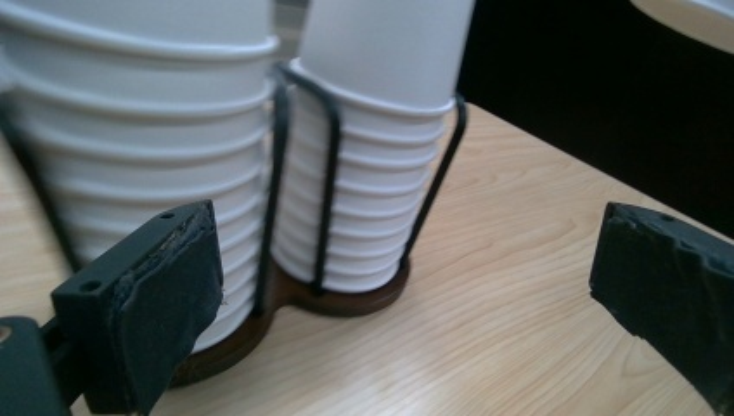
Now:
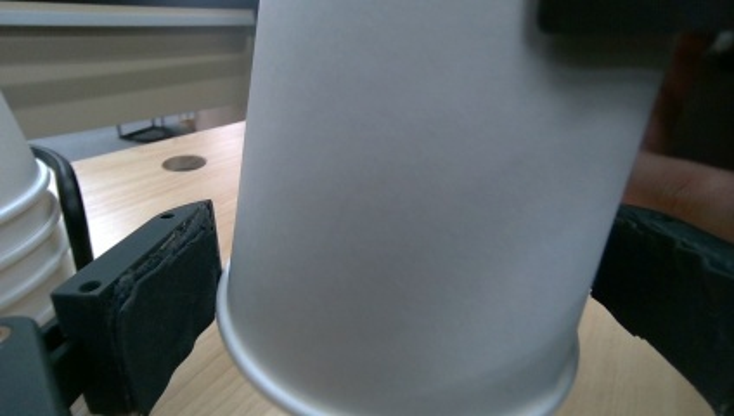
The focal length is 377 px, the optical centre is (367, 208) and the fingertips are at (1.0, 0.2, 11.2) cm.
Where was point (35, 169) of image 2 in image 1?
[450, 97]
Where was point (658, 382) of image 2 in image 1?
out of view
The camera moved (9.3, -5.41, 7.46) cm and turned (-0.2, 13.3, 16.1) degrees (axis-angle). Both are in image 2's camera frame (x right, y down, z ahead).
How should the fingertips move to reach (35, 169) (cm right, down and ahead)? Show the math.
Same point in image 1: (450, 97)
Lens distortion: small
Without the rotation = (450, 97) rotated by (0.2, -13.3, -16.1) degrees = (329, 91)
Shift in x = 329 - 35 = 294 px
Pixels from centre = 329 - 367 = -38 px
Depth = (focal length * move right - pixels from centre * move ahead) / shift = (377 * 9.3 - (-38) * 7.46) / 294 = (3506.1 - (-283.48)) / 294 = 3789.58 / 294 = 12.9 cm
Right of the camera ~ -11.5 cm
Down from the camera ~ -1.4 cm
From the fingertips = (right, down, depth) - fingertips = (-11.5, -1.4, 12.9) - (1.0, 0.2, 11.2) = (-12.5, -1.6, 1.7) cm
Would the fingertips close on that exact spot? no
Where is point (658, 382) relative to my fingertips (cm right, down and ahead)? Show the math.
Same point in image 1: out of view, so can't triangulate
Depth by eye ~ 24.0 cm
Right of the camera ~ 18.8 cm
Down from the camera ~ 11.2 cm
From the fingertips = (right, down, depth) - fingertips = (18.8, 11.2, 24.0) - (1.0, 0.2, 11.2) = (17.8, 11.0, 12.8) cm
Would the fingertips close on that exact spot? no
